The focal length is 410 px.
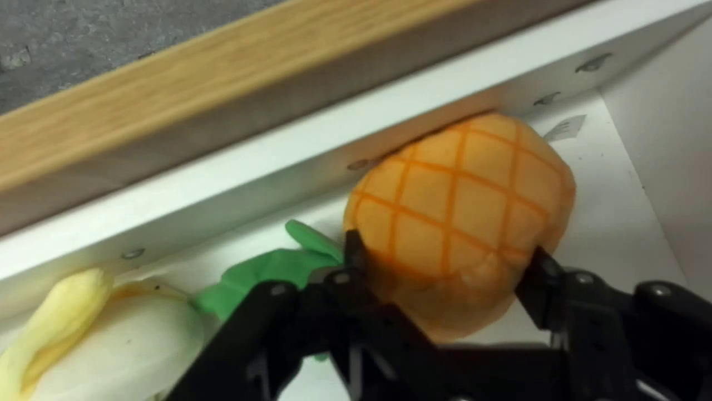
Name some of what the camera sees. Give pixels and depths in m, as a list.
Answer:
- yellow toy [70, 308]: 0.155 m
- orange toy [455, 211]: 0.145 m
- side wall [672, 139]: 0.184 m

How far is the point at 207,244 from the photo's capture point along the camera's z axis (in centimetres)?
21.9

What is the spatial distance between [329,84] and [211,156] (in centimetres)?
4.5

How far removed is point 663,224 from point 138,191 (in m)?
0.240

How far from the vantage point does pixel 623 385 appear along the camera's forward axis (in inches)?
2.90

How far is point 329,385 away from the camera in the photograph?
0.703ft

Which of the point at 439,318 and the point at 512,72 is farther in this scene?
the point at 439,318

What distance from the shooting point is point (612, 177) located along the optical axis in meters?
0.214

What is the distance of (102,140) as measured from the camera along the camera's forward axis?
9.9cm

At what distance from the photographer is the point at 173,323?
0.178m

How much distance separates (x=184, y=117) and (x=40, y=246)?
0.232 ft

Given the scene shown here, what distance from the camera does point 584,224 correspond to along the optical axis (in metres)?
0.214

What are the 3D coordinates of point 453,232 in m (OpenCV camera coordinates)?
(0.034, 0.011, 0.143)

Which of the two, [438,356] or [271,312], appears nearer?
[438,356]

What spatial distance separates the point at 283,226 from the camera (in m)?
0.219

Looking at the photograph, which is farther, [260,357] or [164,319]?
[164,319]

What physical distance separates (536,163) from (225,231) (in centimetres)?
15.5

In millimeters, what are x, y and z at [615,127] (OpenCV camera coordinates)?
(136, -39, 215)
